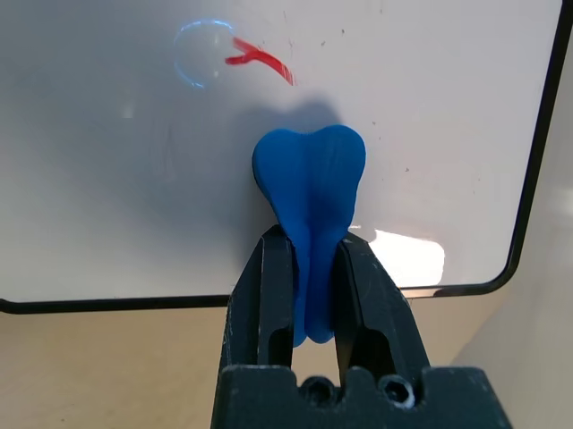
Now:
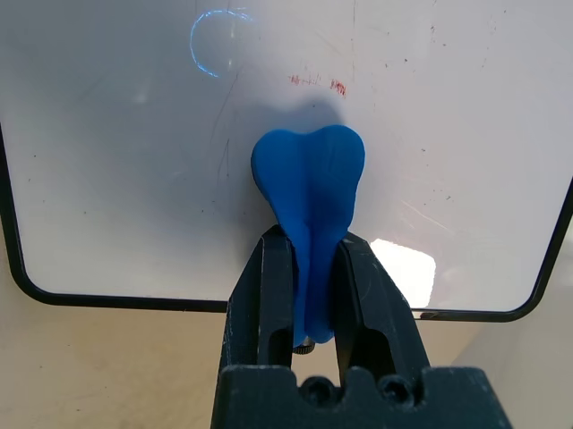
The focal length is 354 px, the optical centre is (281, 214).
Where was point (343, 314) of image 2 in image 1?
on the gripper
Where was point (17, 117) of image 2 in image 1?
out of view
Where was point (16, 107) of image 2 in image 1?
out of view
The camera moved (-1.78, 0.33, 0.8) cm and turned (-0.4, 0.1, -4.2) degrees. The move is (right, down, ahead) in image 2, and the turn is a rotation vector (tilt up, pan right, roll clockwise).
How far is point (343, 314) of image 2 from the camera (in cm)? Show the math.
In image 1: it moves with the camera, so can't triangulate
Depth ≈ 9.8 cm
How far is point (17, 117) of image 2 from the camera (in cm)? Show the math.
In image 1: out of view, so can't triangulate
Depth ≈ 11.6 cm
